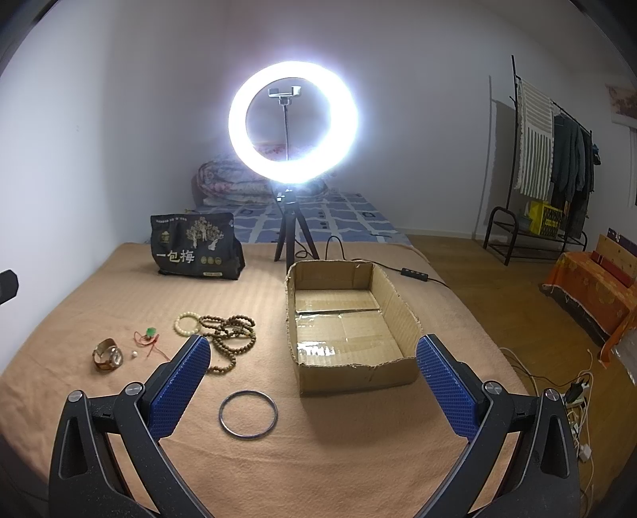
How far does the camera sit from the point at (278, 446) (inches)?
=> 8.2
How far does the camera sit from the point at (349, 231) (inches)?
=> 34.6
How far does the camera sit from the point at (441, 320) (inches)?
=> 16.0
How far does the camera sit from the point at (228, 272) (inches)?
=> 20.3
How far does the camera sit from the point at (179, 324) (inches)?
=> 14.7
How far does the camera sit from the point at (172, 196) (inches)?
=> 38.5
